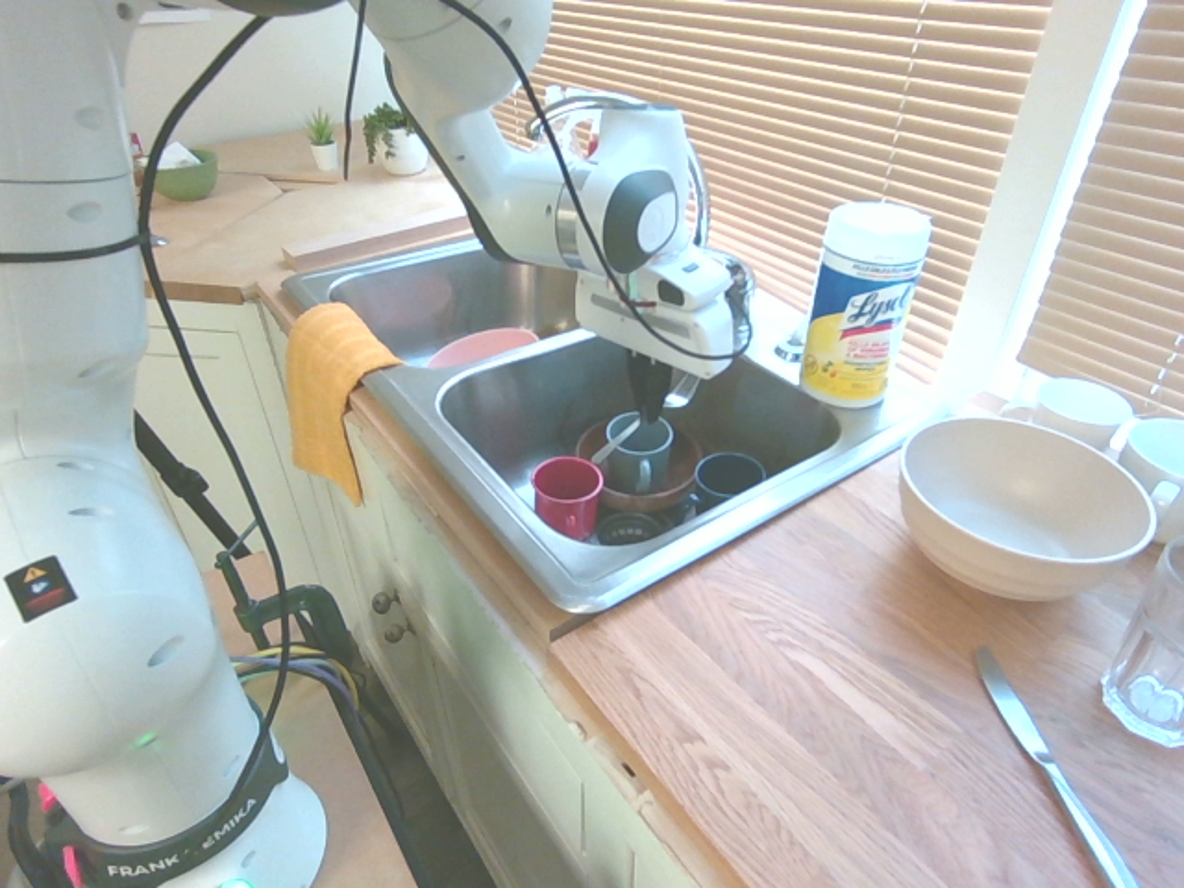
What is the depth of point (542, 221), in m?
0.629
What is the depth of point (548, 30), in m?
0.451
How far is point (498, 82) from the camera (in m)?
0.450
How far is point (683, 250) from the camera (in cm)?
72.3
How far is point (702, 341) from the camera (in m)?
0.720
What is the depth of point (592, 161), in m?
0.626
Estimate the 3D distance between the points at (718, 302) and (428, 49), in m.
0.388
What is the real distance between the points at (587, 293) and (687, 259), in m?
0.138
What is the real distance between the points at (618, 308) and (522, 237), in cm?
18.0
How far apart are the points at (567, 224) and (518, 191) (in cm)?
5.9
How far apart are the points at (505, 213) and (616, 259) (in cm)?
11.0
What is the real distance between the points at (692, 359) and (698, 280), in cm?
8.2
